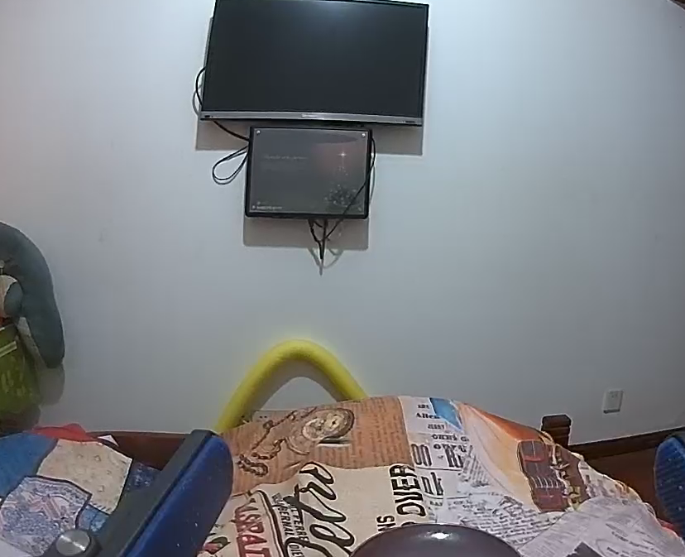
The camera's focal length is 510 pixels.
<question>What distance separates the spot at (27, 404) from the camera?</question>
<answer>In camera coordinates, the spot at (27, 404) has a depth of 60.6 inches.</answer>
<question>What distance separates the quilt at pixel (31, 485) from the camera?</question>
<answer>In camera coordinates, the quilt at pixel (31, 485) has a depth of 33.8 inches.</answer>
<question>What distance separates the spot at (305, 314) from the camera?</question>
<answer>In camera coordinates, the spot at (305, 314) has a depth of 67.7 inches.</answer>
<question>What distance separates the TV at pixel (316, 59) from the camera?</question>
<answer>In camera coordinates, the TV at pixel (316, 59) has a depth of 61.3 inches.</answer>
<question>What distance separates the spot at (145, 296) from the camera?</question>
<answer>In camera coordinates, the spot at (145, 296) has a depth of 65.9 inches.</answer>
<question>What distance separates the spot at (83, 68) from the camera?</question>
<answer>In camera coordinates, the spot at (83, 68) has a depth of 62.0 inches.</answer>
